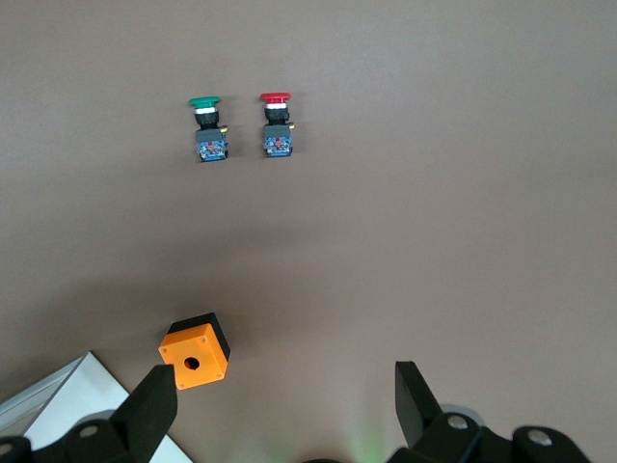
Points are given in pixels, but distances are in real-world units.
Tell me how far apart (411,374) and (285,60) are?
0.435 metres

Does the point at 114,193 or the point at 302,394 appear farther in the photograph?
the point at 302,394

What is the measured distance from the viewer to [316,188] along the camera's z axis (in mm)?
524

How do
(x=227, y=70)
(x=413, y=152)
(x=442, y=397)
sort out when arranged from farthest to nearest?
(x=442, y=397) → (x=413, y=152) → (x=227, y=70)

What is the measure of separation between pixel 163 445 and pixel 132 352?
0.176m

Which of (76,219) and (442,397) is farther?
(442,397)

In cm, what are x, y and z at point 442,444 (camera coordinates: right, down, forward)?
(3.4, 5.4, 9.5)

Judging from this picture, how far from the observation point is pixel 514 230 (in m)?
0.557

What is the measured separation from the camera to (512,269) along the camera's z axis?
0.578 metres

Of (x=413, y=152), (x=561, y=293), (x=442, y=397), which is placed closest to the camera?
(x=413, y=152)

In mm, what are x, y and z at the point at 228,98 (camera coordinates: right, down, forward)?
(-106, -173, 481)

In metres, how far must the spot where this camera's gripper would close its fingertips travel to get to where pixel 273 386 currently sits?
0.512

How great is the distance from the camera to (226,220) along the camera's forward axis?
1.750 ft

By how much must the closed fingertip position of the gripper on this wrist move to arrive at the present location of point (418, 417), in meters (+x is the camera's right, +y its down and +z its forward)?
(0.044, -0.002, -0.048)

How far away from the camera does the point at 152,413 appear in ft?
0.416

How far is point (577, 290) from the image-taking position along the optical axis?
1.956 feet

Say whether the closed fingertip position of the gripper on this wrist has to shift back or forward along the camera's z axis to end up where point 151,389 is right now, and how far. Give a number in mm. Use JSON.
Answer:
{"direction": "back", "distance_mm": 35}

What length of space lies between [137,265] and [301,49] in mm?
380

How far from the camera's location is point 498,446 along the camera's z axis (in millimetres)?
101

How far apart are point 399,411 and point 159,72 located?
0.478 meters

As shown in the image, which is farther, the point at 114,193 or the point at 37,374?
the point at 37,374

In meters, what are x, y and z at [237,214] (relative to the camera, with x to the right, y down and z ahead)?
(-0.104, -0.026, 0.532)

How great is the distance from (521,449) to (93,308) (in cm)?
61.7

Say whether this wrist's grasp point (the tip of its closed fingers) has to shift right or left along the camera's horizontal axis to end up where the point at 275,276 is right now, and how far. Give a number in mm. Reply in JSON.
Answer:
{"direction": "left", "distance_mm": 43}

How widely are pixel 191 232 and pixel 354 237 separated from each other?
0.237m

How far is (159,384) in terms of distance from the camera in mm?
134

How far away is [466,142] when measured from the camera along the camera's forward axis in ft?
1.679
